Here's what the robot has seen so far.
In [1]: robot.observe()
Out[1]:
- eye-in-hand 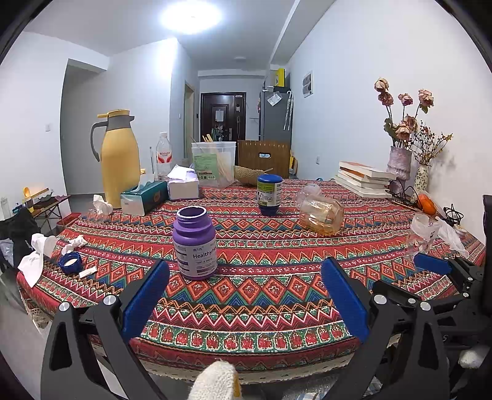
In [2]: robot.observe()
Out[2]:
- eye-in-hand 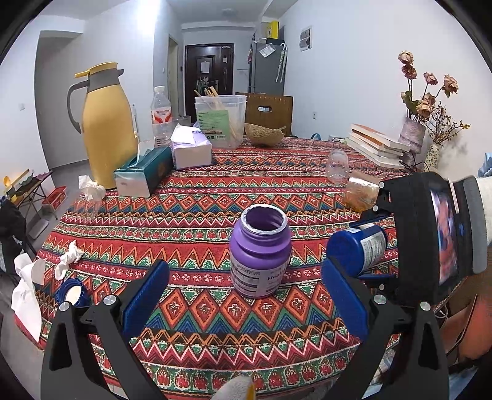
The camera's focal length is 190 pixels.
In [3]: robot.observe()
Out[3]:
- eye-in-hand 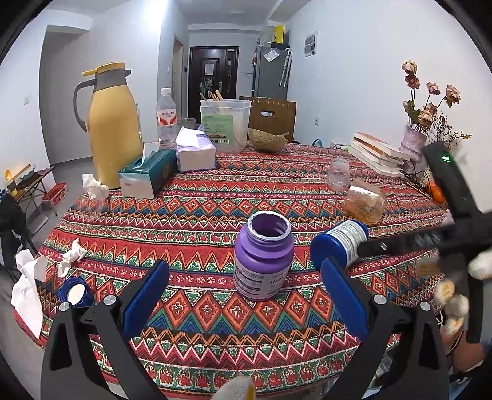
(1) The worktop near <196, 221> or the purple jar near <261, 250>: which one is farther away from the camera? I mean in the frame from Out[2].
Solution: the worktop
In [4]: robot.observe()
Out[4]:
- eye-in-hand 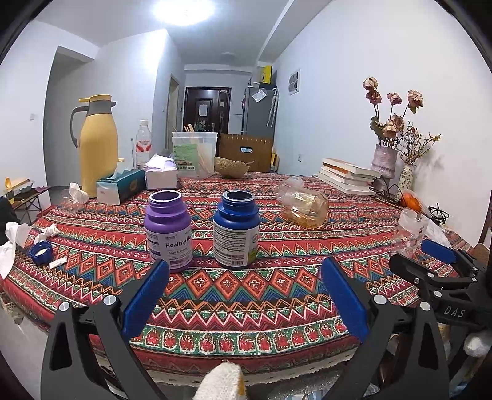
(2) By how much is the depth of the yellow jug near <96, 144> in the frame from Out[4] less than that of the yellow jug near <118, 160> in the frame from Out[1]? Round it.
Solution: 7 cm
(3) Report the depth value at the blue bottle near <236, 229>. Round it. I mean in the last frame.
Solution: ~23 cm
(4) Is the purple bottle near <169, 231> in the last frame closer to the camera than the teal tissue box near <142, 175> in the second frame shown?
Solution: yes
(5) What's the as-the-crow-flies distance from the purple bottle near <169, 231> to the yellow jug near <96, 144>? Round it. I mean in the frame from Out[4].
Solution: ~43 cm
